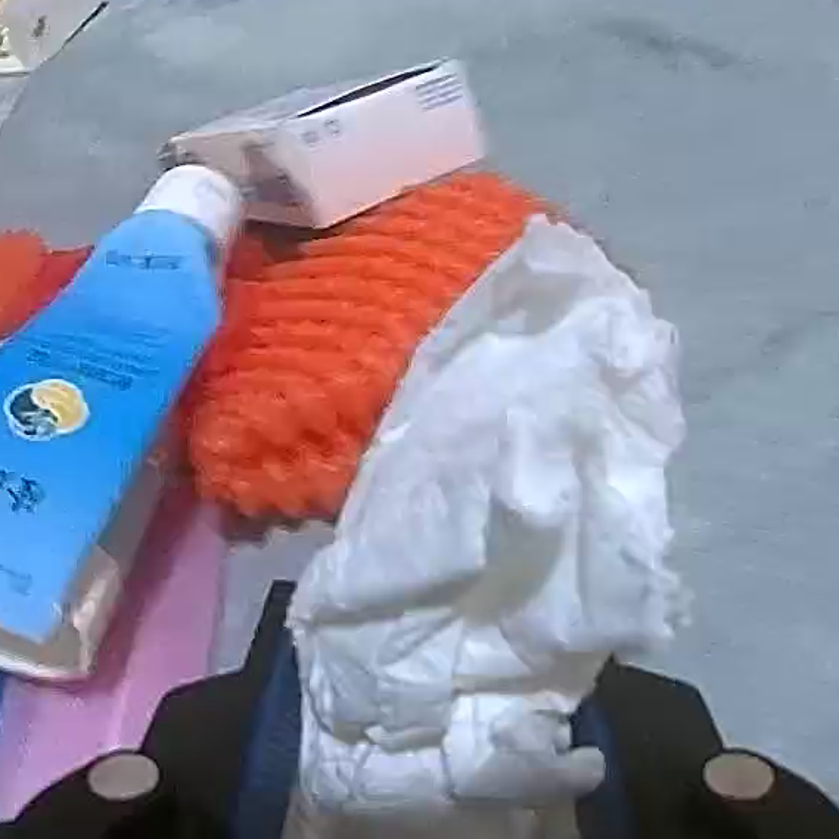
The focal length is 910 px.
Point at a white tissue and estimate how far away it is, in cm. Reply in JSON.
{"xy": [488, 565], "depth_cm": 8.7}
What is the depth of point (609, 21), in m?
0.34
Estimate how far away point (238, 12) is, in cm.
44.8
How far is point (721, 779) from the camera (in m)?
0.07
